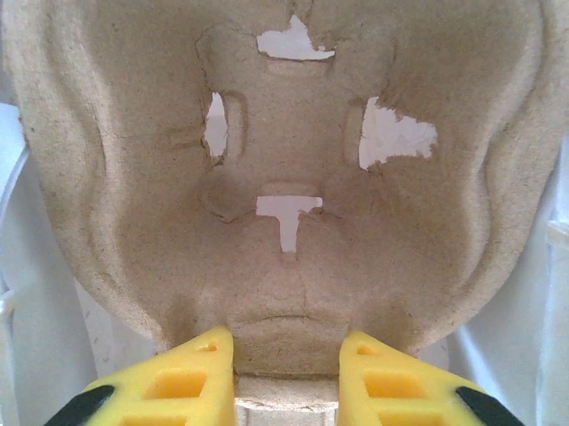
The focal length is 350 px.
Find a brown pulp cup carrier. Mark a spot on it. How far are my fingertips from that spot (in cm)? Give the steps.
Where the fingertips would meet: pixel (286, 350), depth ≈ 9.3 cm
Brown pulp cup carrier: pixel (284, 178), depth ≈ 10.9 cm
Ahead = object depth − fingertip depth = 10.9 − 9.3 = 1.6 cm
Right of the fingertips ≈ 0.0 cm
Down from the fingertips ≈ -4.8 cm
Total distance = √(ahead² + right² + down²) = √(1.6² + 0.0² + (-4.8)²) = 5.1 cm
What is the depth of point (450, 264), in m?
0.083
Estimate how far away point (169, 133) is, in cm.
8.6
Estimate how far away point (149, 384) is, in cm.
6.6
